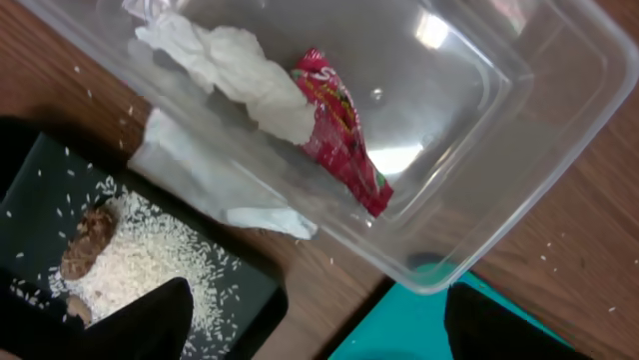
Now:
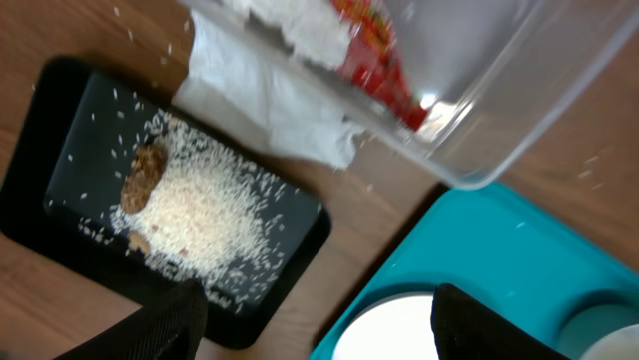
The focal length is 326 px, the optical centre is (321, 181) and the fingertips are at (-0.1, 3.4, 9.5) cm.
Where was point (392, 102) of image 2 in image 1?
[356, 184]
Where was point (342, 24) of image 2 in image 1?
[309, 106]
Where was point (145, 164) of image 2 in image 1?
[91, 229]
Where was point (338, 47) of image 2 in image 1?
[304, 127]
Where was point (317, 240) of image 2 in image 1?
[273, 315]
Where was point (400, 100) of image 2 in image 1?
[364, 182]
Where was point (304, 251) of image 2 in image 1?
[259, 327]
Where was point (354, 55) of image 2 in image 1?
[320, 134]
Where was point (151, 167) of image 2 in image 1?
[98, 232]
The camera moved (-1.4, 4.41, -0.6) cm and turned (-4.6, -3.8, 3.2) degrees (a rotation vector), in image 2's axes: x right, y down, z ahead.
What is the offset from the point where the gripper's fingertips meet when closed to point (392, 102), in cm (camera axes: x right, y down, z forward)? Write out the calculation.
Match in image 1: (356, 184)
Lens distortion: small
Corrected for the turn = (356, 184) rotated by (4.6, 3.8, -3.2) degrees = (378, 155)
Shift in y = 155 − 102 = 53 px
Pixels from centre = 155 − 181 = -26 px
Depth = (focal length × move down − pixels from centre × move ahead) / shift = (326 × 4.41 − (-26) × (-0.6)) / 53 = (1437.66 − 15.6) / 53 = 1422.06 / 53 = 26.8 cm
Right of the camera = (x − centre x) × depth / focal length = (392 − 321) × 26.8 / 326 = 5.8 cm
Down from the camera = (y − centre y) × depth / focal length = (102 − 181) × 26.8 / 326 = -6.5 cm
Offset = (right, down, depth) − fingertips = (5.8, -6.5, 26.8) − (-0.1, 3.4, 9.5) = (5.9, -9.9, 17.3) cm
Between the fingers? no
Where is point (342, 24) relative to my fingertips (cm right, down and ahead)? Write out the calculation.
Match in image 1: (309, 106)
Lens distortion: small
Corrected for the turn = (309, 106) rotated by (4.6, 3.8, -3.2) degrees = (326, 78)
Shift in y = 78 − 24 = 54 px
Pixels from centre = 78 − 181 = -103 px
Depth = (focal length × move down − pixels from centre × move ahead) / shift = (326 × 4.41 − (-103) × (-0.6)) / 54 = (1437.66 − 61.8) / 54 = 1375.86 / 54 = 25.5 cm
Right of the camera = (x − centre x) × depth / focal length = (342 − 321) × 25.5 / 326 = 1.6 cm
Down from the camera = (y − centre y) × depth / focal length = (24 − 181) × 25.5 / 326 = -12.3 cm
Offset = (right, down, depth) − fingertips = (1.6, -12.3, 25.5) − (-0.1, 3.4, 9.5) = (1.7, -15.7, 16.0) cm
Between the fingers? no
